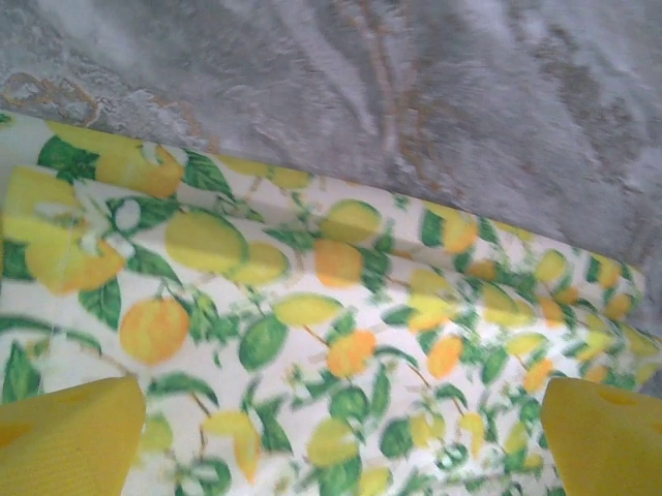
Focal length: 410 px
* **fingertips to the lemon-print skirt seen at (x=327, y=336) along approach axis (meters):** 0.062
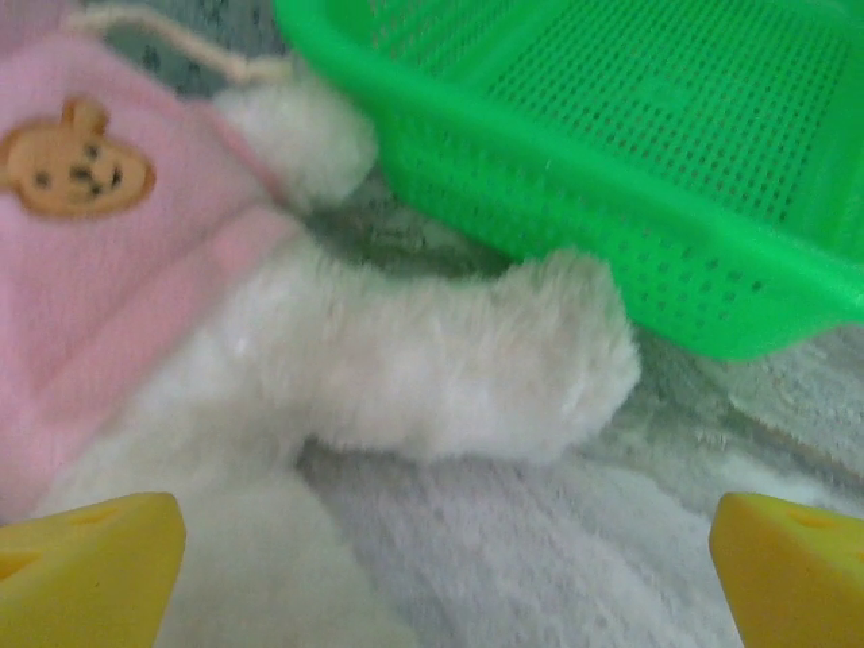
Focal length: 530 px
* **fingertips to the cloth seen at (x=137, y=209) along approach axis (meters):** 0.059
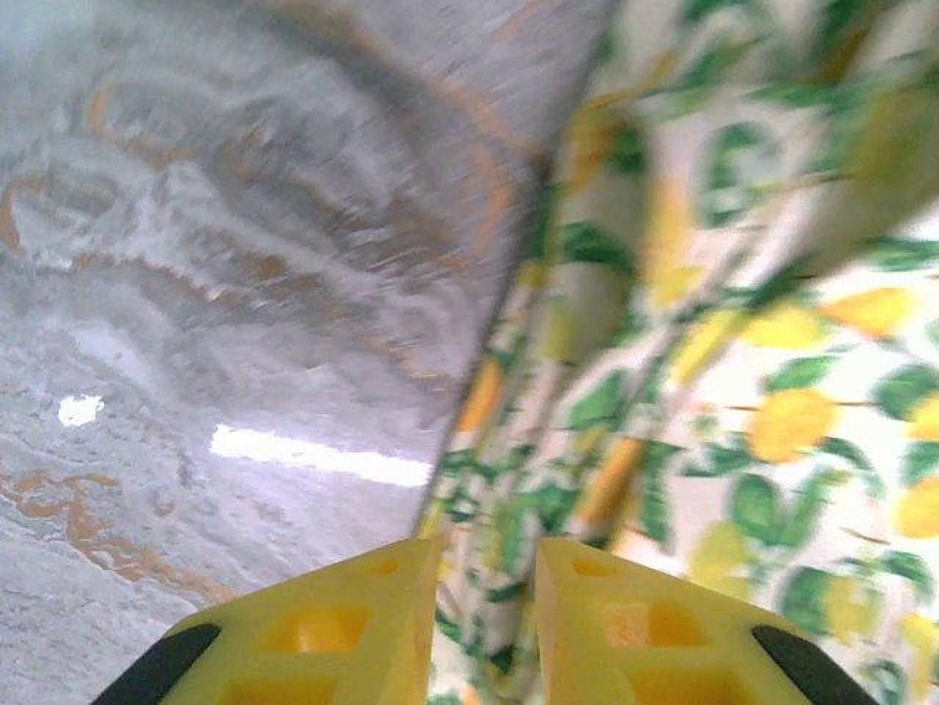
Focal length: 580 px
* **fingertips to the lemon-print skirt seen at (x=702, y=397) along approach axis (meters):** 0.049
